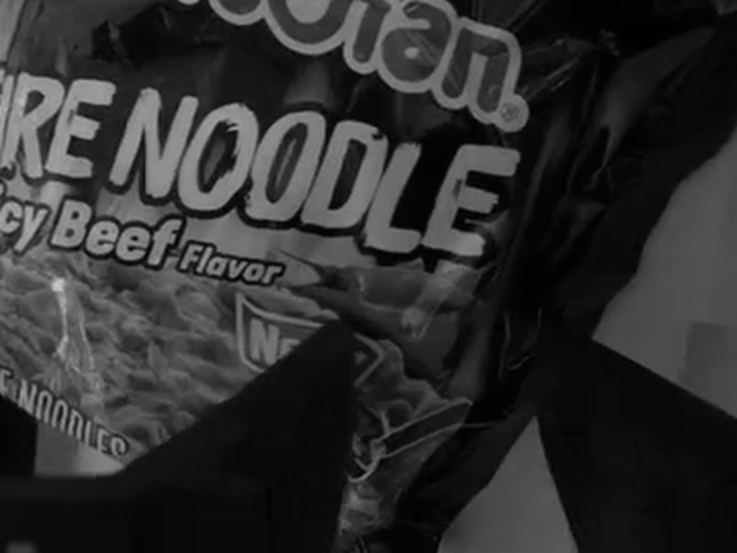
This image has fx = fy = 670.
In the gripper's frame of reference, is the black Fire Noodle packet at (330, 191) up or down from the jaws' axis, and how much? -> The black Fire Noodle packet at (330, 191) is 27 millimeters up.
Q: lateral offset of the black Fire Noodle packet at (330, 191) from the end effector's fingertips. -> That's 20 millimeters to the left.
